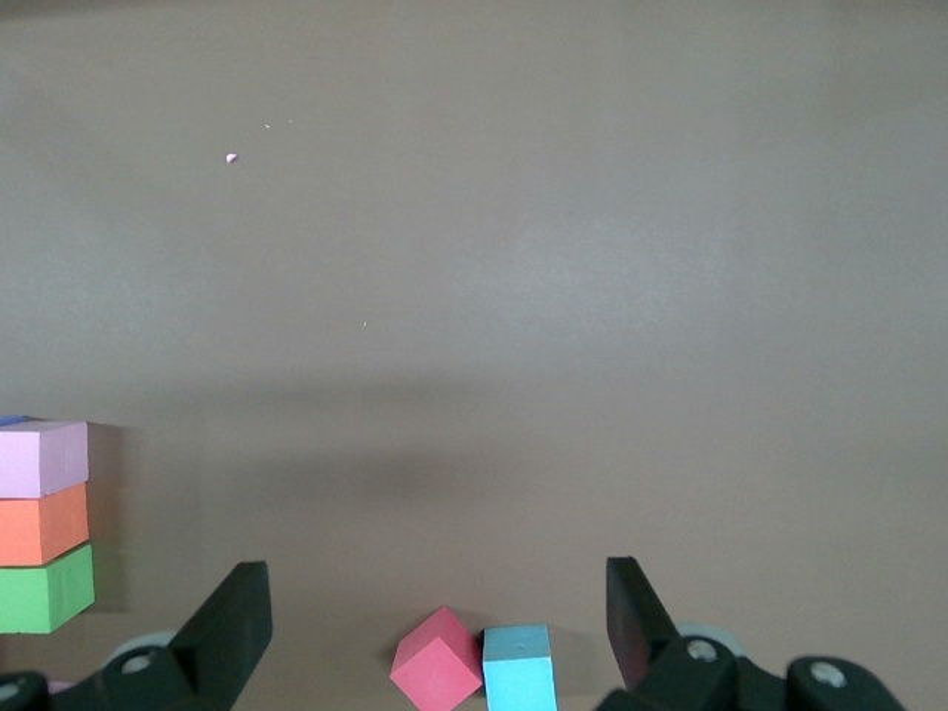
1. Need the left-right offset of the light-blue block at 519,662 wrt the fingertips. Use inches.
2.0 in to the right.
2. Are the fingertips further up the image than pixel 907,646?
Yes.
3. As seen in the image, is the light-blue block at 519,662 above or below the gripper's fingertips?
Below.
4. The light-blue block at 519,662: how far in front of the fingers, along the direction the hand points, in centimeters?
31.6 cm.
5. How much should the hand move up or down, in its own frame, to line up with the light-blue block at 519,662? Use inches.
9.9 in down.
